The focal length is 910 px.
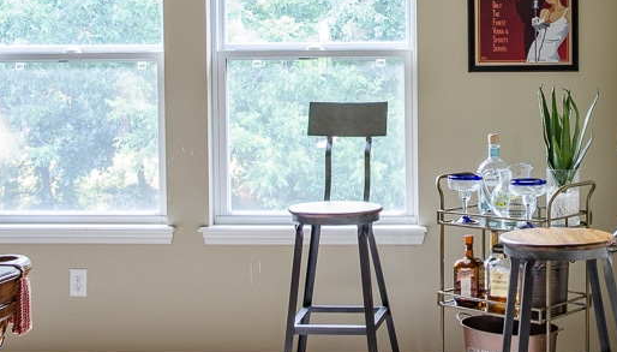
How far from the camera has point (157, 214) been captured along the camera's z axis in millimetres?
3878

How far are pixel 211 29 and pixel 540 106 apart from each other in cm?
138

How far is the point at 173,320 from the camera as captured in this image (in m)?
3.84

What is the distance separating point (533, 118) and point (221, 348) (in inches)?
62.9

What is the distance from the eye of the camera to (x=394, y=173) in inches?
148

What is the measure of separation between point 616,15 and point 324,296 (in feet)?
5.34

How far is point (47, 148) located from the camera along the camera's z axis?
3934mm

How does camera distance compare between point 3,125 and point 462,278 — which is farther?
point 3,125

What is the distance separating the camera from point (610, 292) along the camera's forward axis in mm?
2609

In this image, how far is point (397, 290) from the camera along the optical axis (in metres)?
3.74

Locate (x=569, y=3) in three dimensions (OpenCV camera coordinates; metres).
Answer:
(1.03, -0.68, 3.58)

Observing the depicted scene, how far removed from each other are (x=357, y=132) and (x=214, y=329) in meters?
1.04

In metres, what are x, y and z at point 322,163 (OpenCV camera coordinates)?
(0.06, -0.05, 3.80)

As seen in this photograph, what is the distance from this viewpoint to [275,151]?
3826 millimetres

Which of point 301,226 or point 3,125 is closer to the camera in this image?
point 301,226

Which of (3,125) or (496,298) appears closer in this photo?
(496,298)

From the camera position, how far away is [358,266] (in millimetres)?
3752

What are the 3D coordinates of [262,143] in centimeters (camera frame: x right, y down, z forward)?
(-19, -14, 383)

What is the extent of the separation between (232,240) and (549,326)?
55.8 inches

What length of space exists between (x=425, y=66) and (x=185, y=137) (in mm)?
1025

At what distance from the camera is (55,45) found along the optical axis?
3925 millimetres
